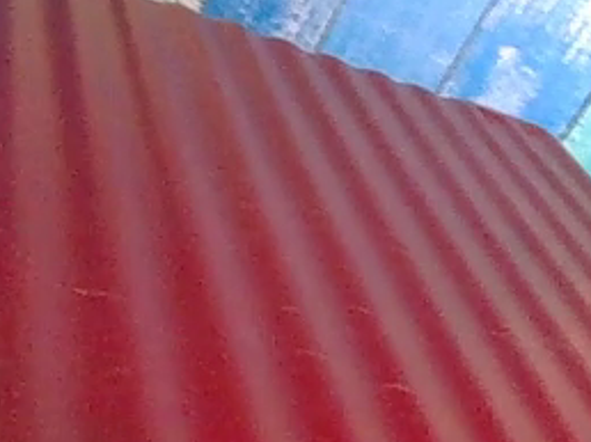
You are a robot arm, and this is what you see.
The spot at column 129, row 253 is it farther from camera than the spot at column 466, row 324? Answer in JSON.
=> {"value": false}
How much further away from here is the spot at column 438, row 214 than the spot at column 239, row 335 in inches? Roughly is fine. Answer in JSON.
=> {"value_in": 5}
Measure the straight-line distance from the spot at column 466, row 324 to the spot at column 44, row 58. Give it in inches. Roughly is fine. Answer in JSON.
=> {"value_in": 7}
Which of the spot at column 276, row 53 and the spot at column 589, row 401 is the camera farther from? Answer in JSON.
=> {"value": "spot at column 276, row 53"}
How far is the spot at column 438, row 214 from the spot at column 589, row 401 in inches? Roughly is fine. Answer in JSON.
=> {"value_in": 4}
